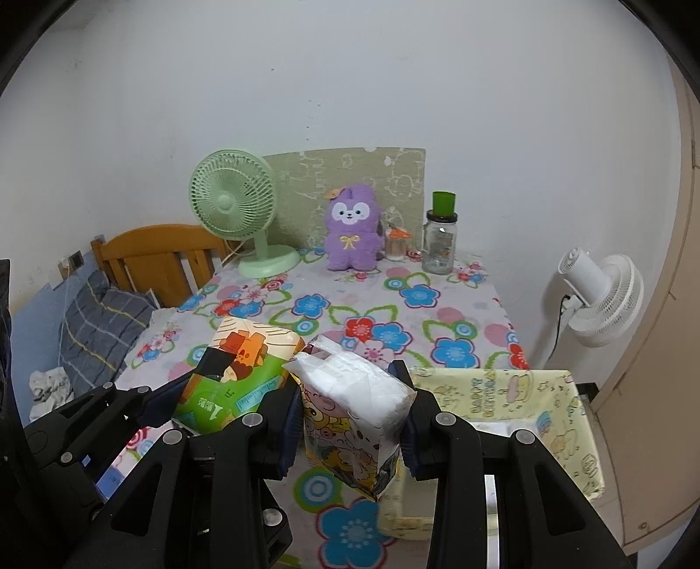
| the point at (x=421, y=193) depth value | 63.6 centimetres. |
| the point at (x=148, y=410) depth value | 9.7 centimetres. |
| the point at (x=368, y=199) depth value | 62.4 centimetres. |
| the point at (x=360, y=520) depth value | 20.2 centimetres. |
| the point at (x=519, y=281) depth value | 70.3 centimetres. |
| the point at (x=188, y=417) depth value | 10.9 centimetres. |
